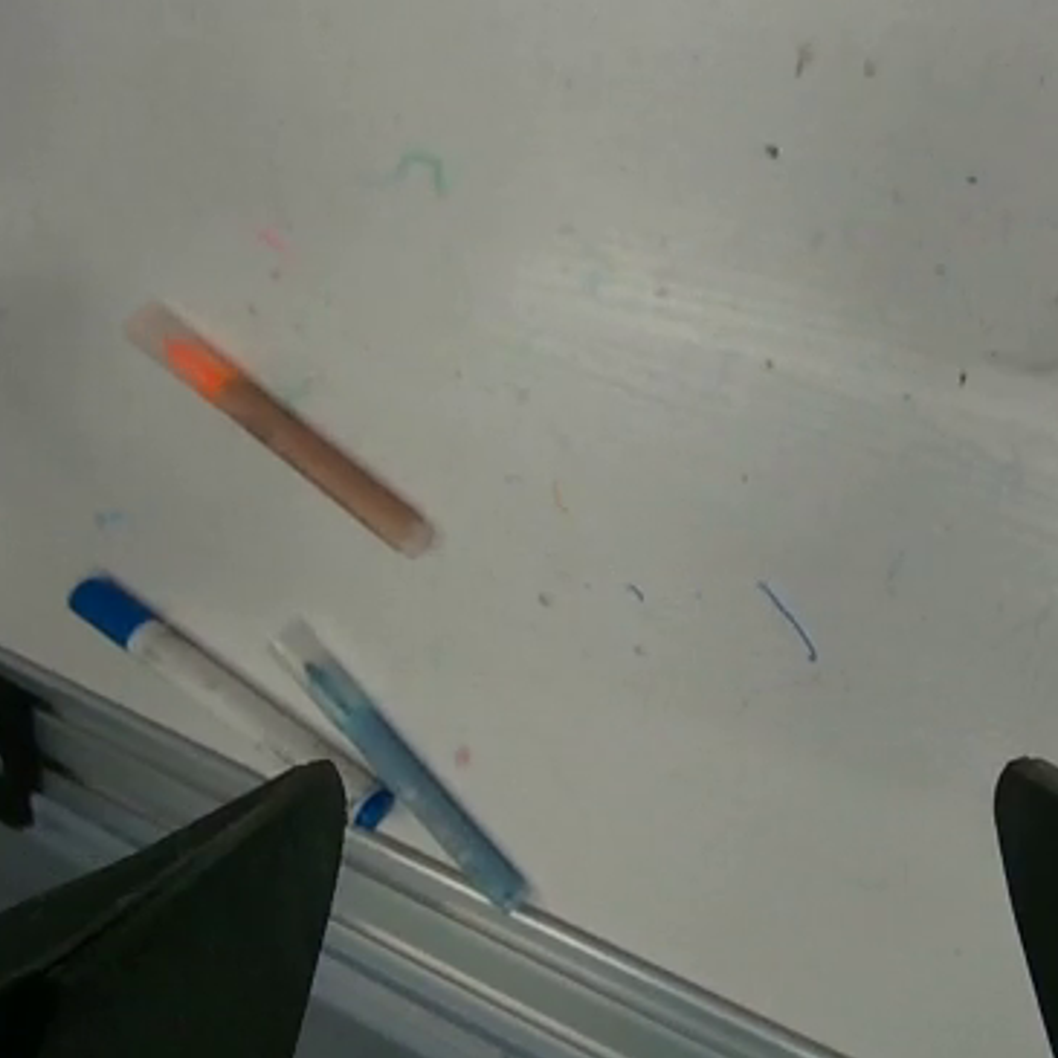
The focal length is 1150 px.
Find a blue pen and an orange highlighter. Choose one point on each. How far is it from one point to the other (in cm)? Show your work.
Blue pen: pixel (311, 662), depth ≈ 38.5 cm
Orange highlighter: pixel (163, 334), depth ≈ 36.2 cm
Difference in the image plane ≈ 11.4 cm
Depth difference = 38.5 − 36.2 = 2.3 cm
Straight-line distance = √(difference in the image plane² + depth difference²) = √(11.4² + 2.3²) = 11.6 cm
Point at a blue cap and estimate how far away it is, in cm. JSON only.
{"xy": [105, 604], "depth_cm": 41.1}
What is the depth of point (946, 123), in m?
0.237
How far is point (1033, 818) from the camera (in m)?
0.135
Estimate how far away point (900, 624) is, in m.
0.283
